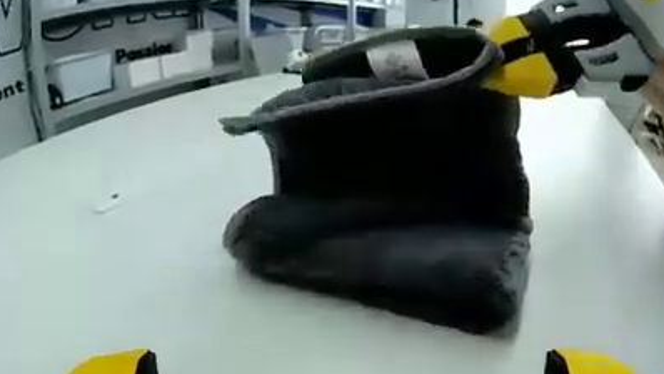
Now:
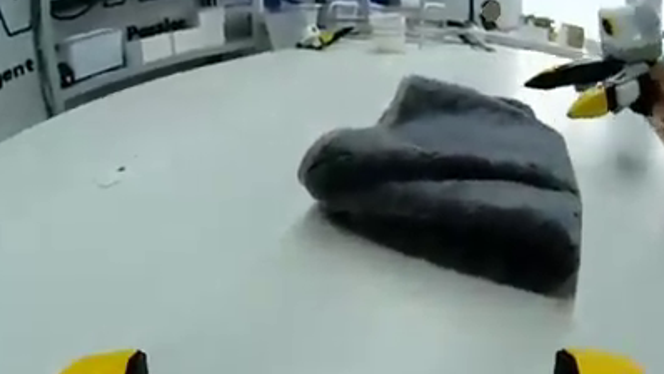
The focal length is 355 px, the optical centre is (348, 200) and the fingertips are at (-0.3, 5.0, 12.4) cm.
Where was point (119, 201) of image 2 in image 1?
[111, 224]
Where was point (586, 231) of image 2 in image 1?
[537, 258]
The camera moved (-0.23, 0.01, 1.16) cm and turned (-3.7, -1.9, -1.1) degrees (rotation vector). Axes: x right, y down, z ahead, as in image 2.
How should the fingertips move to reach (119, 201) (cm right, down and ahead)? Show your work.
In image 1: (111, 224)
Lens distortion: too large to triangulate
Depth ≈ 27.8 cm
Right of the camera ≈ -21.2 cm
Down from the camera ≈ 0.0 cm
Offset = (right, down, depth) - fingertips = (-21.2, 0.0, 27.8) - (-0.3, 5.0, 12.4) = (-20.9, -5.0, 15.4) cm
Would closing now pinch that exact spot? no
